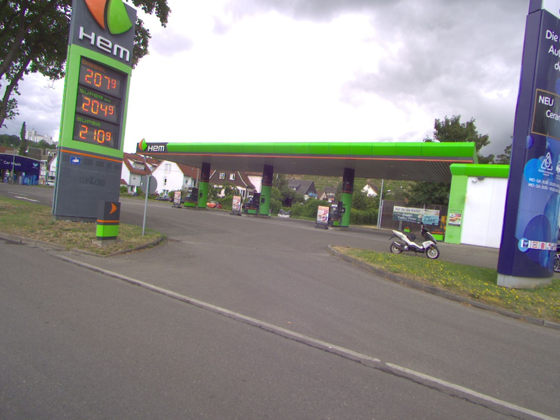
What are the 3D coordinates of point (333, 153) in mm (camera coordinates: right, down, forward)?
(3454, -3517, 22382)

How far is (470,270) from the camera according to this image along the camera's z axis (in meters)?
9.73

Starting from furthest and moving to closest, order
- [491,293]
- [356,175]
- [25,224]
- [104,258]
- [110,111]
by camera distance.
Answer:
[356,175], [110,111], [25,224], [104,258], [491,293]

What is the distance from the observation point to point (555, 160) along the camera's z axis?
8.40m

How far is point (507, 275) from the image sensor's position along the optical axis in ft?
26.7

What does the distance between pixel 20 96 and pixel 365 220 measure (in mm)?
61533

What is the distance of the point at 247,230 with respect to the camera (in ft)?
54.5

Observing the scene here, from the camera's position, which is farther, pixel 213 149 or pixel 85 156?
pixel 213 149

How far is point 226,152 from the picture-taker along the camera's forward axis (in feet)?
89.1

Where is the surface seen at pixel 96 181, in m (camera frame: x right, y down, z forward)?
(-6.18, -0.91, 11.63)

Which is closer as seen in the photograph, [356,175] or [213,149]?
[213,149]

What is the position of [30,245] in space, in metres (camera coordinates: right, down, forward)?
(-6.21, 0.85, 8.57)

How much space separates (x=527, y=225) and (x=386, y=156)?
512 inches

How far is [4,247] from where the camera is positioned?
26.1 ft

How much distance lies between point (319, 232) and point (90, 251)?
1301 cm

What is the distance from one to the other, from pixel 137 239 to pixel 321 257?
566cm

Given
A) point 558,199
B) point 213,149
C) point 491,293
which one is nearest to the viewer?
point 491,293

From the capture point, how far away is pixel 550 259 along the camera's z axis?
28.1ft

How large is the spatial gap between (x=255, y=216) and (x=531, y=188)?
21.9 metres

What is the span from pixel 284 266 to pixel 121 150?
7433 mm

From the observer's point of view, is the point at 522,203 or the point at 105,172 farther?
the point at 105,172

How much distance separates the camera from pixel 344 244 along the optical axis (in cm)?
1497

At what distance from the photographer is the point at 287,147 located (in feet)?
78.9
